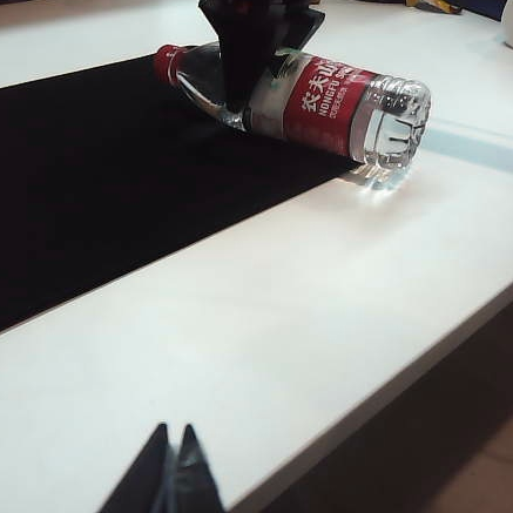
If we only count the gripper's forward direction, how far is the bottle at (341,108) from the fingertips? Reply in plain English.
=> 296 millimeters.
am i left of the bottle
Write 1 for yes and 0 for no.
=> 1
